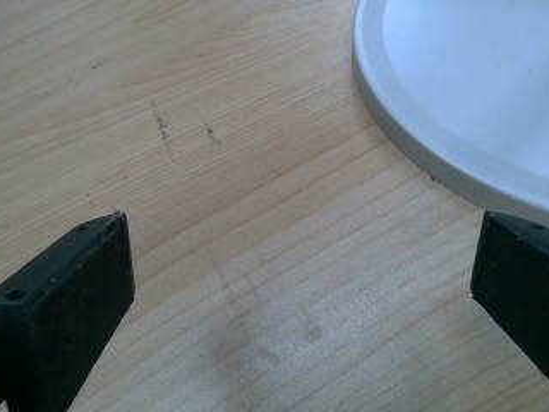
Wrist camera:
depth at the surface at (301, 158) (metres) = 0.161
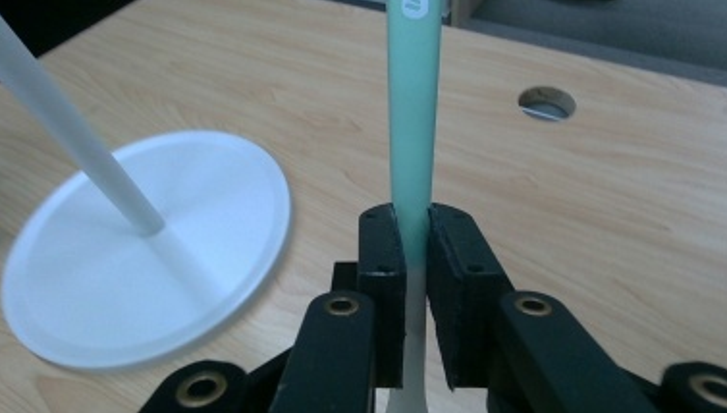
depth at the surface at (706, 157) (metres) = 0.316
